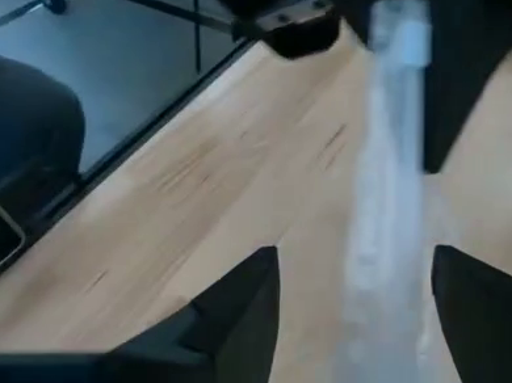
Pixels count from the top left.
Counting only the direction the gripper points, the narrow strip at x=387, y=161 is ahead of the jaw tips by 3.1 centimetres.
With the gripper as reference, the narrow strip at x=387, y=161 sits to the right.
